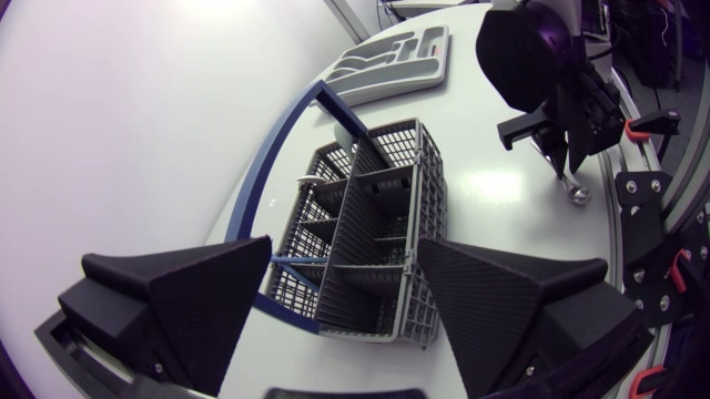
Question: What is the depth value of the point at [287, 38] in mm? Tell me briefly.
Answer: Looks like 937 mm.

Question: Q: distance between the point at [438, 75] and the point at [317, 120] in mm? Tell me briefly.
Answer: Around 363 mm.

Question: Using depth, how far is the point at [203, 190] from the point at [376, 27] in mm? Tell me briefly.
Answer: It comes to 1302 mm.

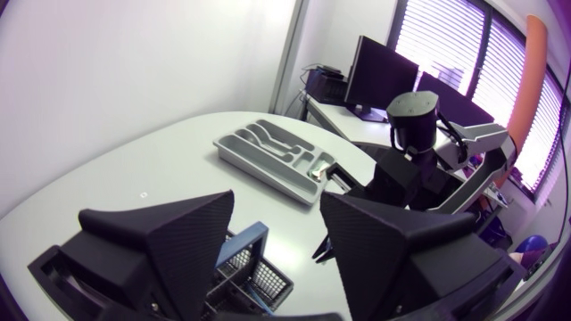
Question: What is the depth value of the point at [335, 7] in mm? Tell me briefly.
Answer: Looks like 1773 mm.

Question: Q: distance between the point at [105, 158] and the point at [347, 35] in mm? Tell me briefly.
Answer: Around 2267 mm.

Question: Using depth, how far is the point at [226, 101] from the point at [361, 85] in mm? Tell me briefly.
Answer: It comes to 842 mm.

